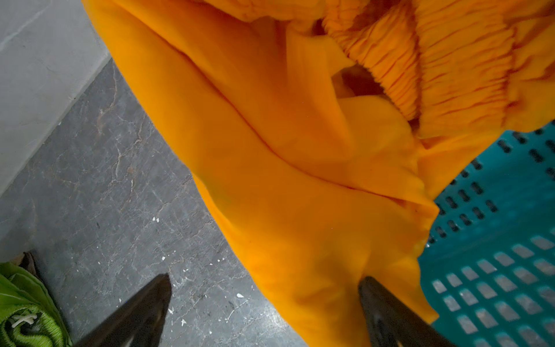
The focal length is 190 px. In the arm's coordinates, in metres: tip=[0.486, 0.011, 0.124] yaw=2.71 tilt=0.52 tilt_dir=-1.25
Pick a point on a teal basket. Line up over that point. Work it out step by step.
Teal basket: pixel (486, 260)
Spot straight below the gripper: (304, 216)
Error right in the image ≈ 0.130 m
Error up in the image ≈ -0.010 m
Image right, in the arm's axes = (cos(yaw), sin(yaw)) = (cos(2.71), sin(2.71)) = (-0.908, 0.418)
Image up, in the arm's axes = (-sin(yaw), cos(yaw)) = (-0.418, -0.908)
Move = error right × image right + error up × image up = 0.130 × (-0.908, 0.418) + (-0.010) × (-0.418, -0.908) = (-0.114, 0.063) m
Target = tip + move = (0.486, 0.011) + (-0.114, 0.063) = (0.372, 0.074) m
Distance to move = √((-0.114)² + 0.063²) = 0.130 m
Lined up before moving (within 0.02 m)? 0.130 ≥ 0.02, so no
